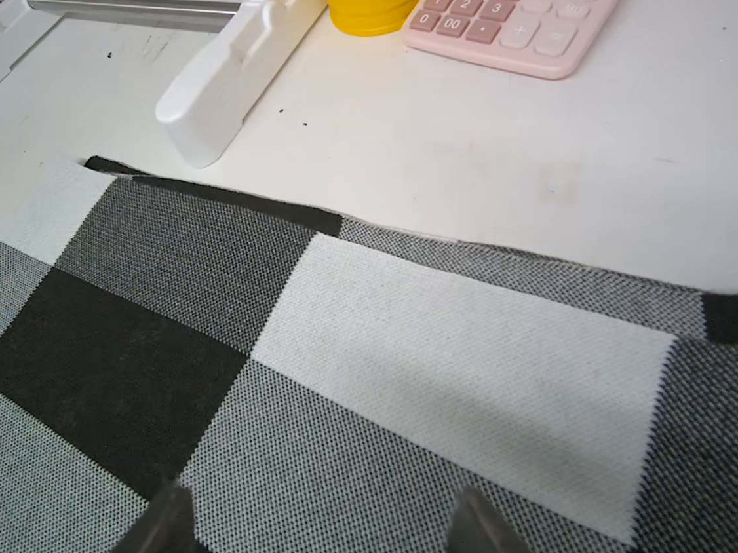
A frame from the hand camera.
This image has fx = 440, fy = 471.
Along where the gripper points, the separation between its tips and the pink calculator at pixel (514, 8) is 25 cm.
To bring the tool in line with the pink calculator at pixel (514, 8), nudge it right.
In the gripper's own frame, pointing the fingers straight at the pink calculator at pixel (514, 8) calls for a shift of 13 cm right and 10 cm up.
